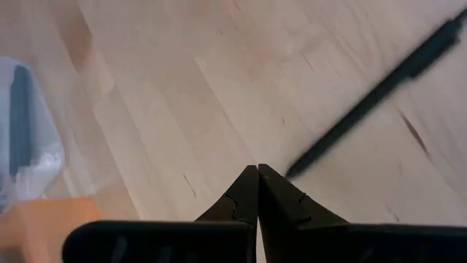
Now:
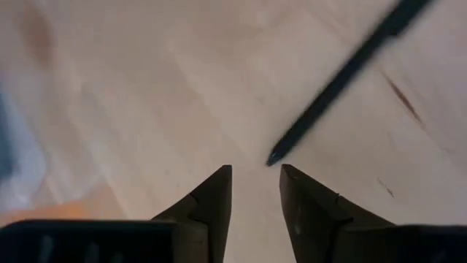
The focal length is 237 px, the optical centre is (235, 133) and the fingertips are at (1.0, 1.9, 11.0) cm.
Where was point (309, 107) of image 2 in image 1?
[327, 132]
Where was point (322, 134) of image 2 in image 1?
[337, 158]
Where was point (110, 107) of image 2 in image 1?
[136, 109]
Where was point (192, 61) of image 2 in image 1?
[219, 76]
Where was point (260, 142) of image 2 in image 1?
[276, 158]
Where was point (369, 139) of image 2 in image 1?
[381, 168]
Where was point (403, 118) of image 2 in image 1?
[414, 152]
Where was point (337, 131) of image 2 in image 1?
[352, 156]
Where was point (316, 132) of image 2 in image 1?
[331, 156]
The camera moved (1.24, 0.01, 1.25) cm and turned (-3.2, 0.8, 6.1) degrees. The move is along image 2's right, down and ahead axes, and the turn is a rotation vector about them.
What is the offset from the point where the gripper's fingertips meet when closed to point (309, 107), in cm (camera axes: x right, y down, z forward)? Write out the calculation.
Match in image 1: (327, 132)
Lens distortion: small
Without the rotation = (327, 132) rotated by (3.2, -0.8, -6.1) degrees = (322, 109)
Shift in x = 322 − 309 = 13 px
Pixels from centre = 322 − 235 = 87 px
Depth = (focal length × move right − pixels from centre × move ahead) / shift = (237 × 1.24 − 87 × 1.25) / 13 = (293.88 − 108.75) / 13 = 185.13 / 13 = 14.2 cm
Right of the camera = (x − centre x) × depth / focal length = (309 − 235) × 14.2 / 237 = 4.4 cm
Down from the camera = (y − centre y) × depth / focal length = (107 − 133) × 14.2 / 237 = -1.6 cm
From the fingertips = (right, down, depth) − fingertips = (4.4, -1.6, 14.2) − (1.0, 1.9, 11.0) = (3.4, -3.5, 3.2) cm
Is that point where the fingertips would close? no
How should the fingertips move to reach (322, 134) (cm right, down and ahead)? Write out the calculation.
Match in image 1: (337, 158)
Lens distortion: small
Without the rotation = (337, 158) rotated by (3.2, -0.8, -6.1) degrees = (334, 134)
Shift in x = 334 − 322 = 12 px
Pixels from centre = 334 − 235 = 99 px
Depth = (focal length × move right − pixels from centre × move ahead) / shift = (237 × 1.24 − 99 × 1.25) / 12 = (293.88 − 123.75) / 12 = 170.13 / 12 = 14.2 cm
Right of the camera = (x − centre x) × depth / focal length = (322 − 235) × 14.2 / 237 = 5.2 cm
Down from the camera = (y − centre y) × depth / focal length = (134 − 133) × 14.2 / 237 = 0.1 cm
From the fingertips = (right, down, depth) − fingertips = (5.2, 0.1, 14.2) − (1.0, 1.9, 11.0) = (4.2, -1.8, 3.2) cm
Is that point where the fingertips would close? no
